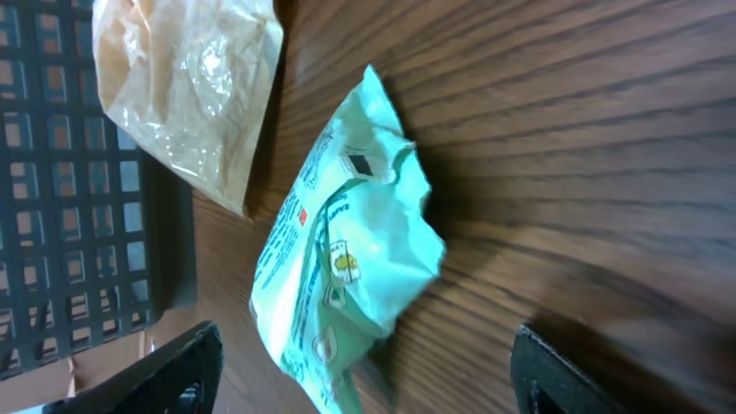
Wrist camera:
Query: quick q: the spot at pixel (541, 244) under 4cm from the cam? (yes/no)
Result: No
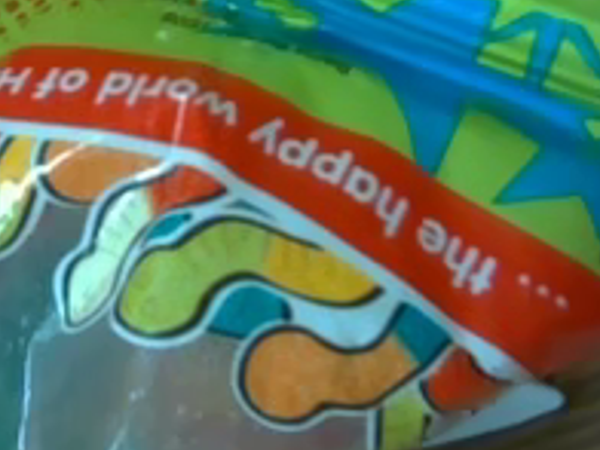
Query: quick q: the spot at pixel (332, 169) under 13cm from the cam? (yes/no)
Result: Yes
